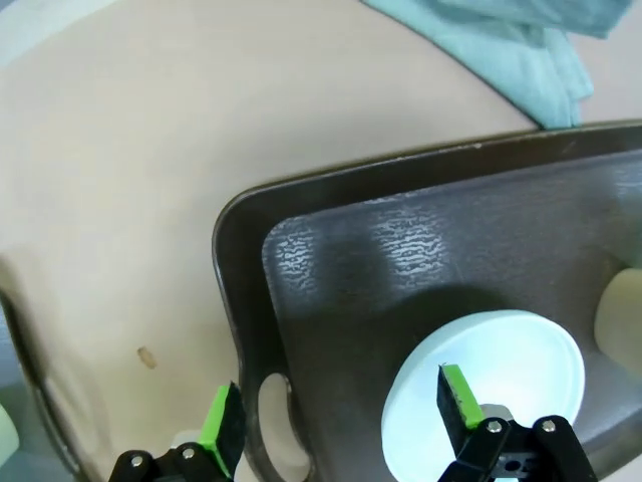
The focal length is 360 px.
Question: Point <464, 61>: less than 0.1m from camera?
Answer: no

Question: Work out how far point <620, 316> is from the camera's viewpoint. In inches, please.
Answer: 7.6

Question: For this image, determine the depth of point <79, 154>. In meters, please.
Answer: 0.178

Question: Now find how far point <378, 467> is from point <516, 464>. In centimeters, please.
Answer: 16.4

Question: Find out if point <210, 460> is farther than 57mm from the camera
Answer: yes

